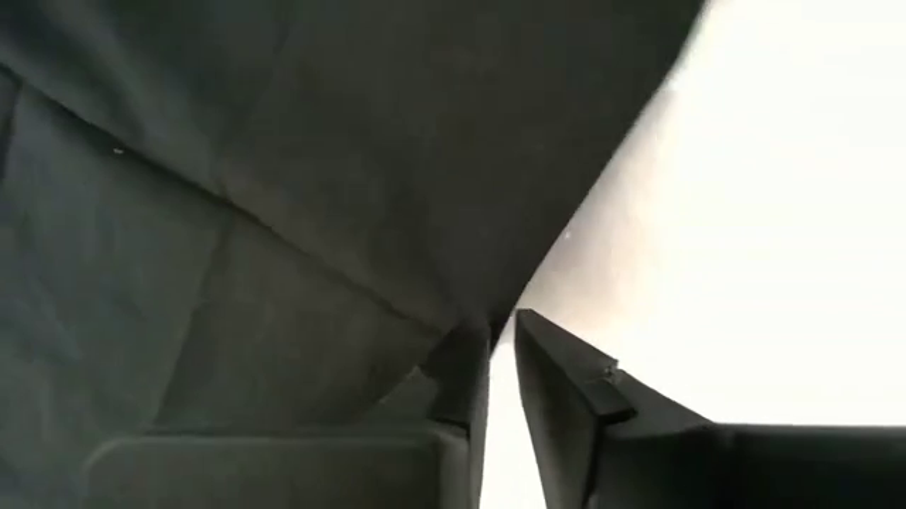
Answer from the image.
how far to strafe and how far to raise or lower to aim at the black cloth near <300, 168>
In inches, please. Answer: 2.4 in left, 1.3 in up.
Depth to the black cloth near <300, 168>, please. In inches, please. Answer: 5.9 in.
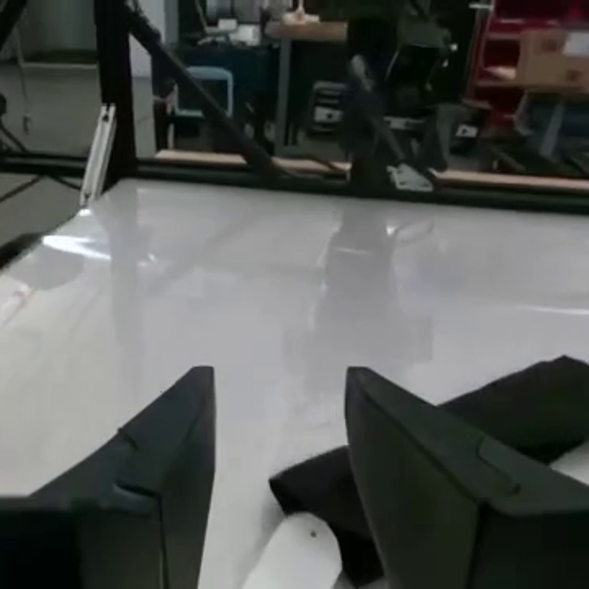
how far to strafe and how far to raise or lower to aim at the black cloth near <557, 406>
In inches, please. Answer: 7.2 in right, 4.4 in down.
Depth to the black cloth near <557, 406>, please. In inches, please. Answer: 12.1 in.
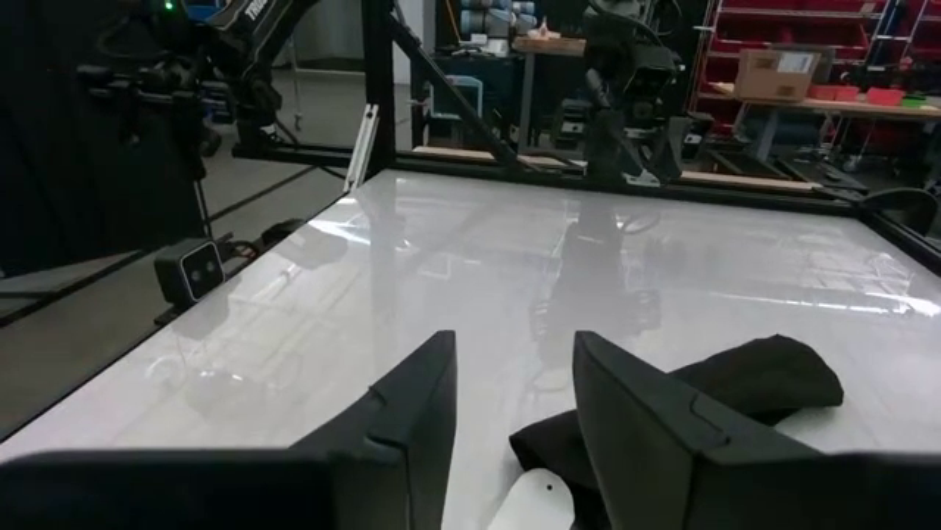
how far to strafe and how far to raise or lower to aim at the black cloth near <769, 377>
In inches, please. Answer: 7.2 in right, 4.7 in down.
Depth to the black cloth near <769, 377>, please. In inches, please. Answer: 12.0 in.
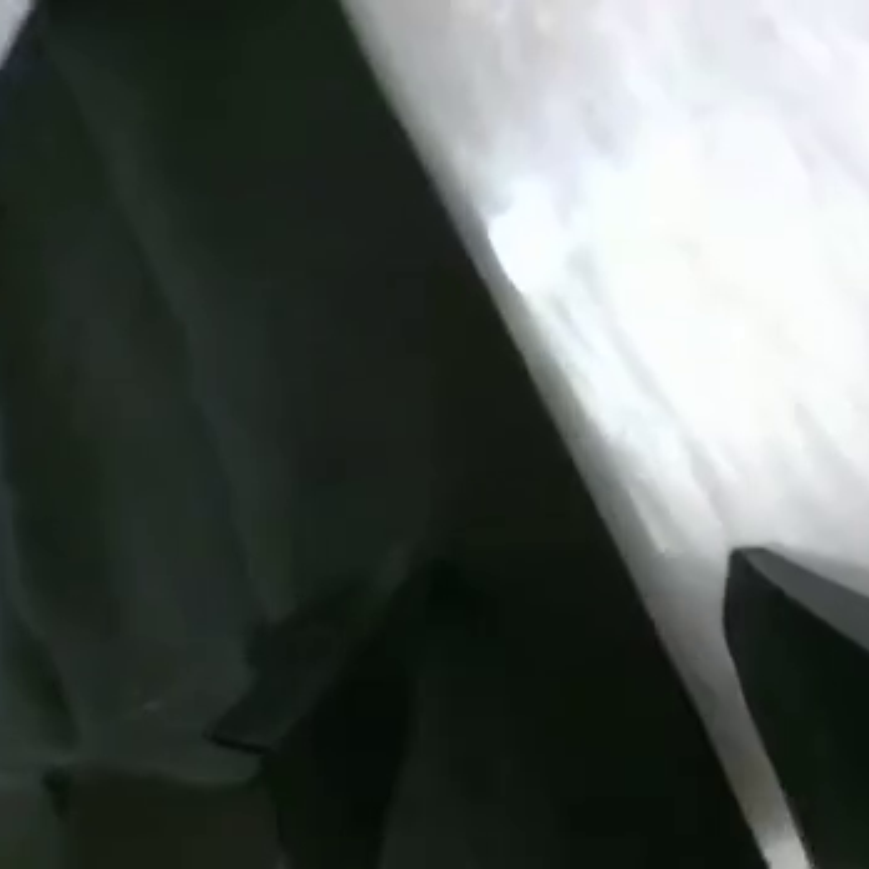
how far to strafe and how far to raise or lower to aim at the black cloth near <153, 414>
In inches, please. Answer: 3.4 in left, 0.2 in up.
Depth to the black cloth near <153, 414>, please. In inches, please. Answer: 6.6 in.
